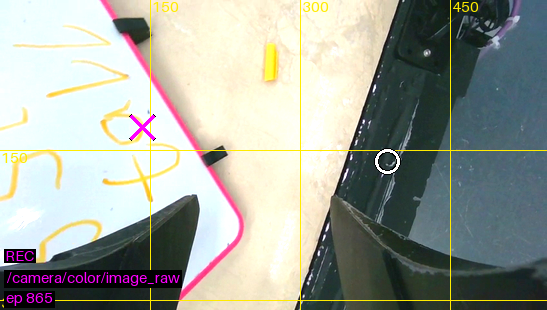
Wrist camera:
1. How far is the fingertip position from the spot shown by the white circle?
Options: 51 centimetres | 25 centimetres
25 centimetres
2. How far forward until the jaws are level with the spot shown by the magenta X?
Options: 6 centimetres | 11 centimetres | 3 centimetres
11 centimetres
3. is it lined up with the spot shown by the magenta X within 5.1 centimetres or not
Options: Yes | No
No
